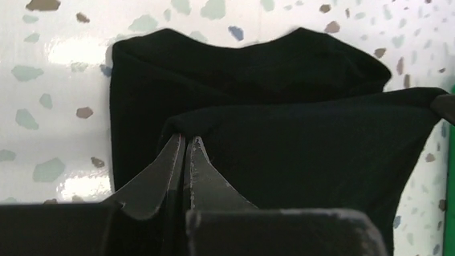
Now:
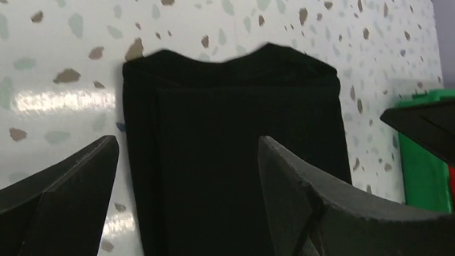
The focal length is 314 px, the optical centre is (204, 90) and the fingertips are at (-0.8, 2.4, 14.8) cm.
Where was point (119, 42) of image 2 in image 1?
out of view
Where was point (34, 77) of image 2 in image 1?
out of view
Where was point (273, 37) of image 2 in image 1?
out of view
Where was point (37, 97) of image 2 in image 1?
[5, 23]
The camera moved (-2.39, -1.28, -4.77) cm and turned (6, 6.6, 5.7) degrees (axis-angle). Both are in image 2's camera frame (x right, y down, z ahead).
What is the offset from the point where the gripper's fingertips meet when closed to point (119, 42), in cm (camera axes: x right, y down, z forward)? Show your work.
In image 1: out of view, so can't triangulate
Depth ~ 25.8 cm
Right of the camera = (x - centre x) * depth / focal length = (119 - 204) * 25.8 / 314 = -7.0 cm
Down from the camera = (y - centre y) * depth / focal length = (42 - 90) * 25.8 / 314 = -3.9 cm
From the fingertips = (right, down, depth) - fingertips = (-7.0, -3.9, 25.8) - (-0.8, 2.4, 14.8) = (-6.2, -6.3, 11.0) cm
Would the fingertips close on that exact spot? no
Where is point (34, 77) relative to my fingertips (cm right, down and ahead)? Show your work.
In image 1: out of view, so can't triangulate
Depth ~ 22.1 cm
Right of the camera ~ -12.1 cm
Down from the camera ~ -1.0 cm
From the fingertips = (right, down, depth) - fingertips = (-12.1, -1.0, 22.1) - (-0.8, 2.4, 14.8) = (-11.3, -3.4, 7.3) cm
Would the fingertips close on that exact spot? no
